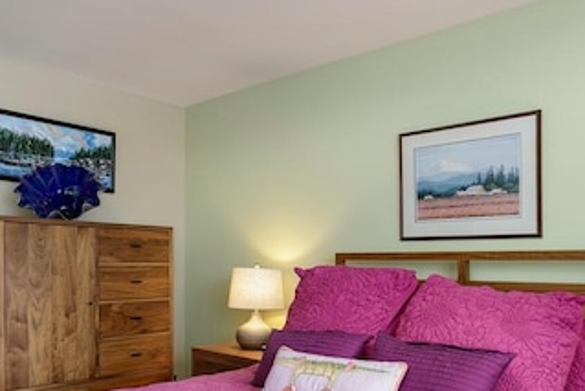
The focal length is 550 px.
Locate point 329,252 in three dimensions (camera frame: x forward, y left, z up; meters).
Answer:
(3.32, -0.22, -0.36)

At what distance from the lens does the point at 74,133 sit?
12.4ft

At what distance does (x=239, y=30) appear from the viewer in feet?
9.98

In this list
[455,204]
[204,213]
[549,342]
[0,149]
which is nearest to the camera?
[549,342]

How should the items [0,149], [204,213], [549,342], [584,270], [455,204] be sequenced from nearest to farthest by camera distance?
1. [549,342]
2. [584,270]
3. [455,204]
4. [0,149]
5. [204,213]

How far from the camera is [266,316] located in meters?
3.59

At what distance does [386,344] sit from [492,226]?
3.13 ft

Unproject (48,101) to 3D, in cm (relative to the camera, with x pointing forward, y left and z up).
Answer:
(371, 156, 58)

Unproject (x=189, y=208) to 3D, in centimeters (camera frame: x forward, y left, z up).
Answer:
(432, 79, -12)

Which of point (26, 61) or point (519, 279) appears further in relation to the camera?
point (26, 61)

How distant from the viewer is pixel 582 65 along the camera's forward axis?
2.46 meters

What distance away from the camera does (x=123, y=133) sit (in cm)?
407

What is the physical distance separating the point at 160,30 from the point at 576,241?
232cm

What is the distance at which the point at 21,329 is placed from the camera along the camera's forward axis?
9.57ft

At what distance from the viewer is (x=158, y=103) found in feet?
14.1

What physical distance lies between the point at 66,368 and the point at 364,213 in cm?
191

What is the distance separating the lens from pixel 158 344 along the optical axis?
350 centimetres

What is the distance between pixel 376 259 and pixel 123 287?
5.13 ft

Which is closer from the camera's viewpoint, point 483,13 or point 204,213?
point 483,13

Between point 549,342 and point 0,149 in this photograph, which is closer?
point 549,342

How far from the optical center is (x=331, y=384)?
72.0 inches

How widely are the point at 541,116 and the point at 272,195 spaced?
175cm

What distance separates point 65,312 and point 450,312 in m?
2.18
